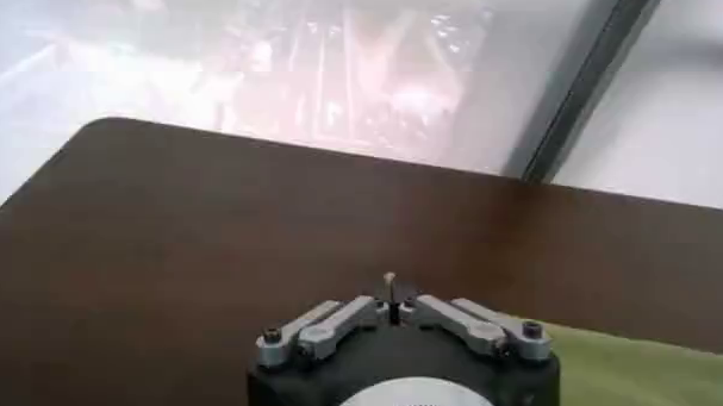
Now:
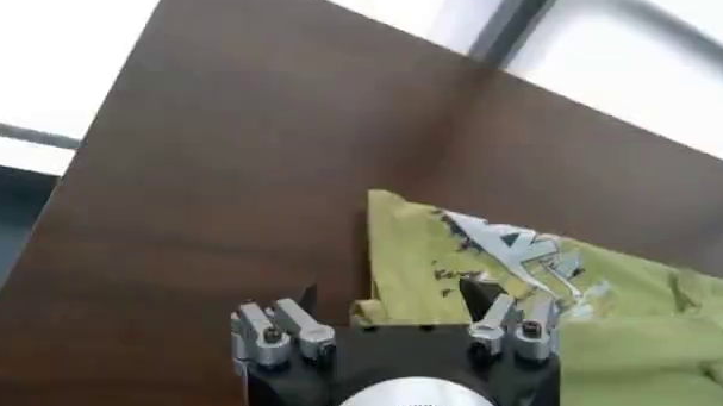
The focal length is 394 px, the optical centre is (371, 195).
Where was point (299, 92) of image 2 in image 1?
[229, 304]
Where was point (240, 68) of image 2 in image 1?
[151, 285]
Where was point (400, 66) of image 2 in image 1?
[377, 229]
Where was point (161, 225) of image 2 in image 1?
out of view
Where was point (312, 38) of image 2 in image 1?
[263, 217]
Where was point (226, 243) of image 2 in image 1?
out of view
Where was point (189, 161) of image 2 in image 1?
out of view
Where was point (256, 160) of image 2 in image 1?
out of view
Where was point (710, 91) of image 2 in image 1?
out of view
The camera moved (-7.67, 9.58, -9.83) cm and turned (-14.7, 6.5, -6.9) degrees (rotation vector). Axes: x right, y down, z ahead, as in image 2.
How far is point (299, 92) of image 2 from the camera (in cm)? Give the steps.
In image 1: (229, 304)
Lens distortion: small
With the camera's turn undone = (229, 304) rotated by (14.7, -6.5, 6.9) degrees = (175, 182)
Shift in x = 175 - 299 = -124 px
Pixels from centre = 175 - 371 = -196 px
Depth = (focal length * move right - pixels from centre * move ahead) / shift = (394 * (-7.67) - (-196) * (-9.83)) / (-124) = (-3021.98 - 1926.68) / (-124) = -4948.66 / (-124) = 39.9 cm
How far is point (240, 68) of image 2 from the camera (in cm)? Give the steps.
In image 1: (151, 285)
Lens distortion: small
With the camera's turn undone = (151, 285) rotated by (14.7, -6.5, 6.9) degrees = (89, 154)
Shift in x = 89 - 240 = -151 px
Pixels from centre = 89 - 371 = -282 px
Depth = (focal length * move right - pixels from centre * move ahead) / shift = (394 * (-7.67) - (-282) * (-9.83)) / (-151) = (-3021.98 - 2772.06) / (-151) = -5794.04 / (-151) = 38.4 cm
